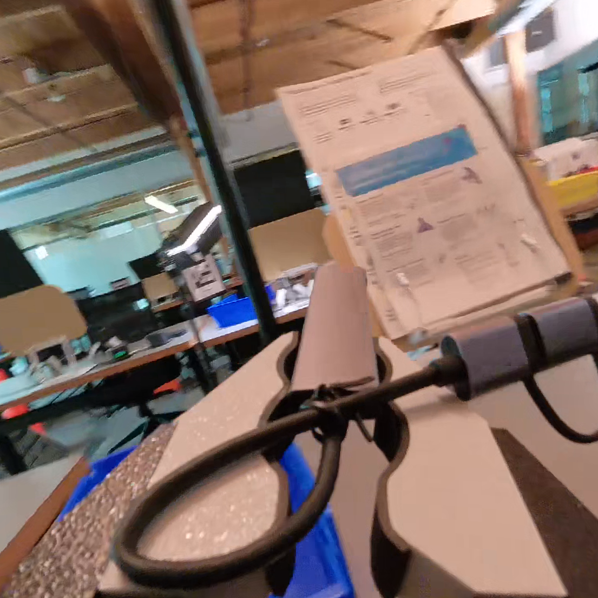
**Give the 3D distance separating the adapter cap at x=527, y=351 and the slim grey hub at x=333, y=317. Reply in plain English.**
Straight-line distance, the adapter cap at x=527, y=351 to the slim grey hub at x=333, y=317: 56 mm.

**Depth-wise, which is further back, the slim grey hub at x=333, y=317 or pixel x=552, y=440? Use a full sentence.**
Of the slim grey hub at x=333, y=317 and pixel x=552, y=440, the more distant from the viewpoint is pixel x=552, y=440.

**distance pixel x=552, y=440 and the propped-up instruction sheet at x=420, y=194
Use a full sentence.**
Measured in 3D, the distance from pixel x=552, y=440 to the propped-up instruction sheet at x=420, y=194 is 392 mm.

**The propped-up instruction sheet at x=420, y=194 or the adapter cap at x=527, y=351: which one is nearer the camera? Use a full sentence.**
Between the propped-up instruction sheet at x=420, y=194 and the adapter cap at x=527, y=351, the one closer to the camera is the adapter cap.

**Is pixel x=449, y=193 nearer the camera than pixel x=83, y=325, or is it the reverse? Use a full sentence.**
The nearer to the camera, of pixel x=449, y=193 and pixel x=83, y=325, is pixel x=449, y=193.

**between pixel x=544, y=462 and pixel x=373, y=139 which is further from camera
Use a full sentence.**
Looking at pixel x=544, y=462 and pixel x=373, y=139, the one further back is pixel x=373, y=139.

